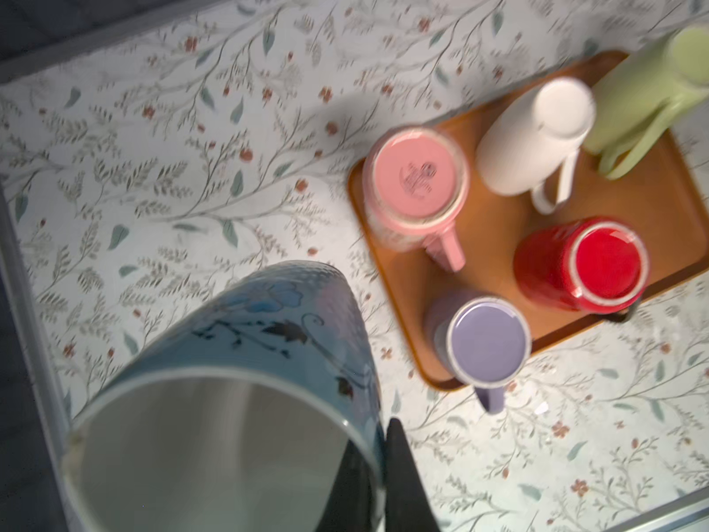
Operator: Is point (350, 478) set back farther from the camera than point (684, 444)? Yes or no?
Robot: no
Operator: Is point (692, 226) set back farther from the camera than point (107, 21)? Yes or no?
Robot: no
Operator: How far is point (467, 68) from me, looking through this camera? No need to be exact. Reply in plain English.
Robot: From the look of it, point (467, 68) is 35 cm from the camera.
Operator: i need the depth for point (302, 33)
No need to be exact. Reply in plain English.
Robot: The distance between the camera and point (302, 33) comes out to 37 cm.
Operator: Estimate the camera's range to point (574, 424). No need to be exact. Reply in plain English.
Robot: Point (574, 424) appears at a camera distance of 32 cm.
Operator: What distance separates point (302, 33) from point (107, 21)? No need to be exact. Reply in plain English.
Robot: The distance of point (302, 33) from point (107, 21) is about 25 cm.
